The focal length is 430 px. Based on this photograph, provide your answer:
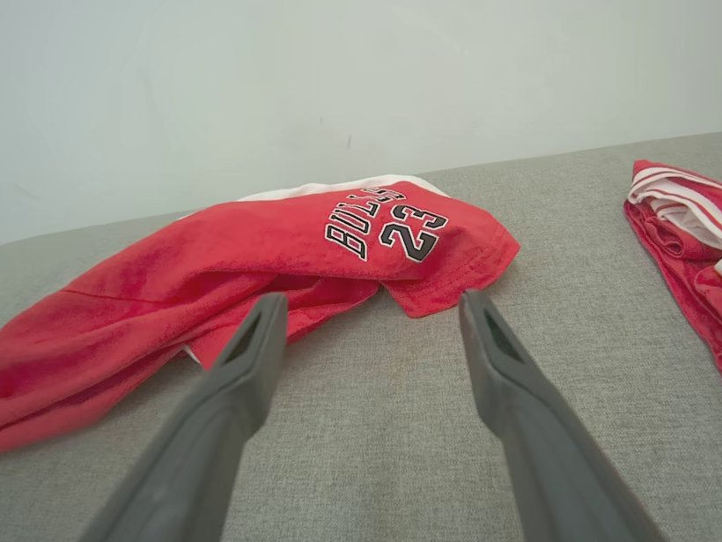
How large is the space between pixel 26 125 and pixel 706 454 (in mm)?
897

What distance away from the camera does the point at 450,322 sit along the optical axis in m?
0.241

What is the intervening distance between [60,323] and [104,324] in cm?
2.3

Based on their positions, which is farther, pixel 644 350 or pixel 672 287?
pixel 672 287

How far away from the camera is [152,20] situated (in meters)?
0.592

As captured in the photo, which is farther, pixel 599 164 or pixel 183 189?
pixel 183 189

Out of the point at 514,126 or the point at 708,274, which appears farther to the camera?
the point at 514,126

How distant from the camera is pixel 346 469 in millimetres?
189

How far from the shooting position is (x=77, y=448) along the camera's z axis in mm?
233

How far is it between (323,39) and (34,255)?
1.400ft

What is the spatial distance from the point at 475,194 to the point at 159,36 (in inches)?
19.69

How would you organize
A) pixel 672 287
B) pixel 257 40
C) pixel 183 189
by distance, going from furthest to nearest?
pixel 183 189 > pixel 257 40 > pixel 672 287

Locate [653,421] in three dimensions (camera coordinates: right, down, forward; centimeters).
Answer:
(12.5, 6.4, 17.1)

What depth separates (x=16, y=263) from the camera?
0.458 meters

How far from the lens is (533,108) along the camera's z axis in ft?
1.925

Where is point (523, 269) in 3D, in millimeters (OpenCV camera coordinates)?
(103, -2, 267)

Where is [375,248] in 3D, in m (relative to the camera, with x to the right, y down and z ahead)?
(0.008, -0.013, 0.234)

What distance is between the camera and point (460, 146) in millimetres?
626

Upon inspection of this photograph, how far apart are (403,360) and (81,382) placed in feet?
0.551

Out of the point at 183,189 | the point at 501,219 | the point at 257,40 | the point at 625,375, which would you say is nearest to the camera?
the point at 625,375

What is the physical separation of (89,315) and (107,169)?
0.570 m

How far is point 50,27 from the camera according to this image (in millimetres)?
612

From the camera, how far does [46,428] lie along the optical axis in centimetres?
23.4
